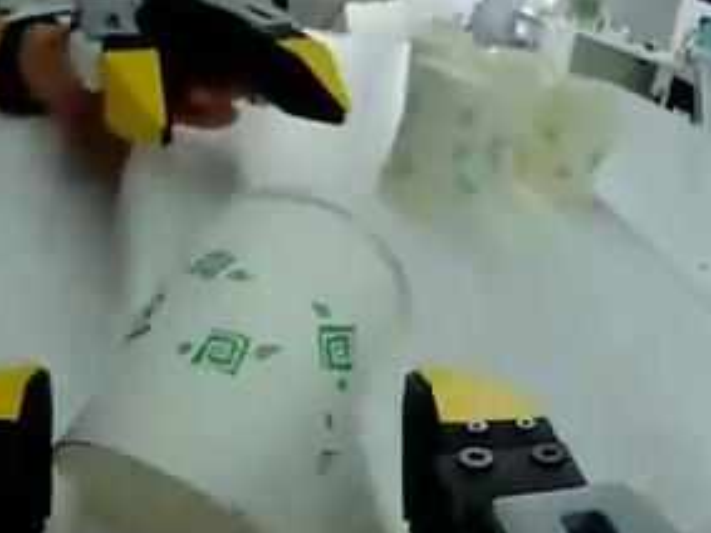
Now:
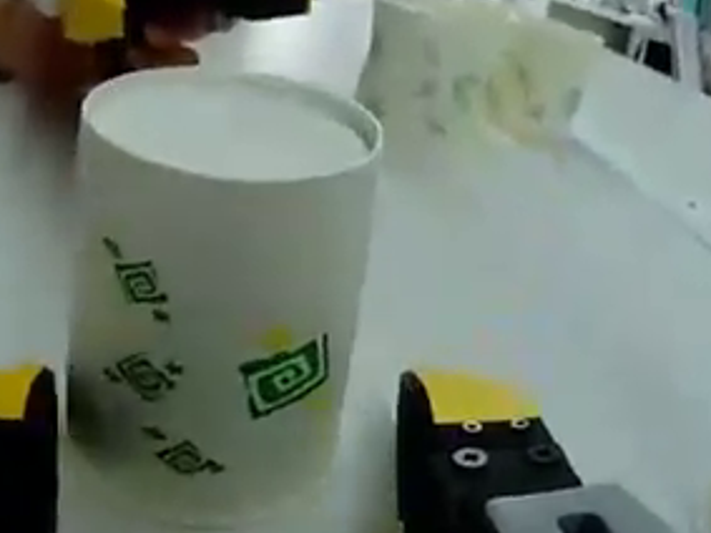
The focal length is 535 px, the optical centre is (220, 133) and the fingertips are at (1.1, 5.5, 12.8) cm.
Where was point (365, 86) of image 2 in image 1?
[401, 143]
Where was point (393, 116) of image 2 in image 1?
[427, 174]
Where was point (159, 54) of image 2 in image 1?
[201, 113]
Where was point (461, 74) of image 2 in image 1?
[494, 136]
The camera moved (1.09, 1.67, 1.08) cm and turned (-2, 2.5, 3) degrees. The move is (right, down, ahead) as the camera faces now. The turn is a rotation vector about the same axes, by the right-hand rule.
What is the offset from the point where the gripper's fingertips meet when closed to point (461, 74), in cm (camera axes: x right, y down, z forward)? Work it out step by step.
Same point in image 1: (494, 136)
Lens distortion: too large to triangulate
Depth ≈ 26.2 cm
Right of the camera ≈ 12.7 cm
Down from the camera ≈ -3.1 cm
From the fingertips = (right, down, depth) - fingertips = (12.7, -3.1, 26.2) - (1.1, 5.5, 12.8) = (11.6, -8.6, 13.4) cm
Is that point where the fingertips would close? no
